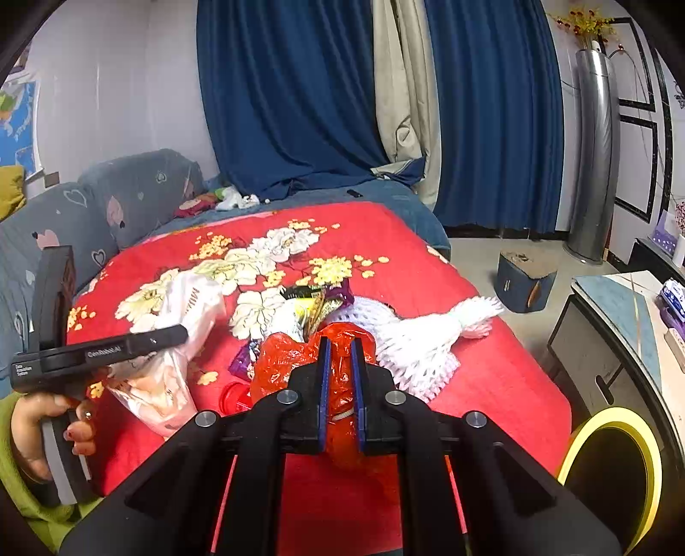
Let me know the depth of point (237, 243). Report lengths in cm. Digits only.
51.8
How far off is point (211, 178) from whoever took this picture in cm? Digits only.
169.3
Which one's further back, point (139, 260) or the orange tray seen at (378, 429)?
Not in the image.
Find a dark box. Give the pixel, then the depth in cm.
(525, 278), 99.8 cm
